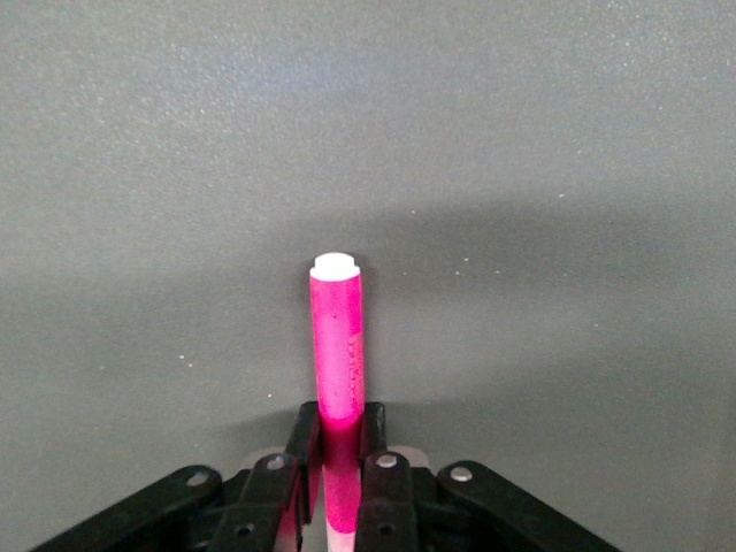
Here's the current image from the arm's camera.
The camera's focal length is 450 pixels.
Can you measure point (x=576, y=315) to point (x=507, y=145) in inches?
2.4 inches.
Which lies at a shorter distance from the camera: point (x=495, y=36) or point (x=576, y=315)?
Point (x=495, y=36).
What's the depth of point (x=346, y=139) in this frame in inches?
5.3 inches.
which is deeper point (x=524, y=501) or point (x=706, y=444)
Point (x=706, y=444).
